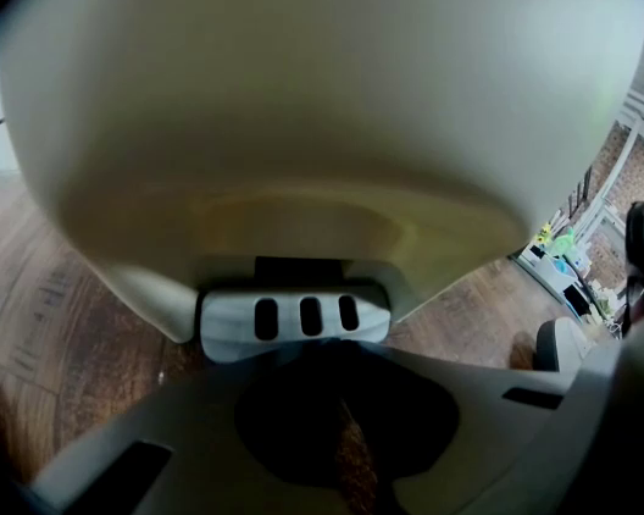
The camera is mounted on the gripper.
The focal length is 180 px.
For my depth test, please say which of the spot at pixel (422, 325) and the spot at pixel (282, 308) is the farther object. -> spot at pixel (422, 325)
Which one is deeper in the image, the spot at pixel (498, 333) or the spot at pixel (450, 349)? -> spot at pixel (498, 333)
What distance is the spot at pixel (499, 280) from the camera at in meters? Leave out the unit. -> 0.300
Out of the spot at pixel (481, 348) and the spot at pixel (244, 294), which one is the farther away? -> spot at pixel (481, 348)
